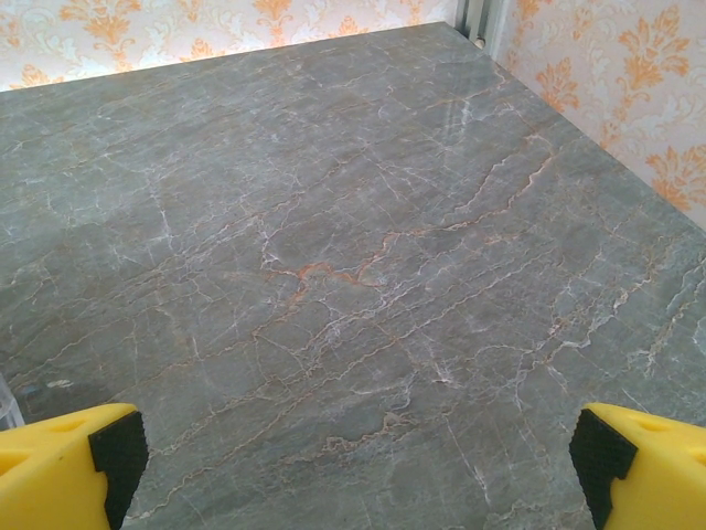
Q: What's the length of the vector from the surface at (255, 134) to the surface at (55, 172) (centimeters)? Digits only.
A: 12.6
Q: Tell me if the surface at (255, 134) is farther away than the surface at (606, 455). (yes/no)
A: yes
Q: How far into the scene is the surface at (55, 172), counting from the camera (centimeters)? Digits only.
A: 26.7
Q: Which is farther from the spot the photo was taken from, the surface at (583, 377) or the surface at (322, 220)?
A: surface at (322, 220)
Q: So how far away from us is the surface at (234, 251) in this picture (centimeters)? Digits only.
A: 22.1
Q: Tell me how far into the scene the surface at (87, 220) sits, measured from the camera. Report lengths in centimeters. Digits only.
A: 23.8
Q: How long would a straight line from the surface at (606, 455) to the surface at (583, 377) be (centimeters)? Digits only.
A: 10.3
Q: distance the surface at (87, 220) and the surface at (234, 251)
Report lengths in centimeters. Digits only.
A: 9.1
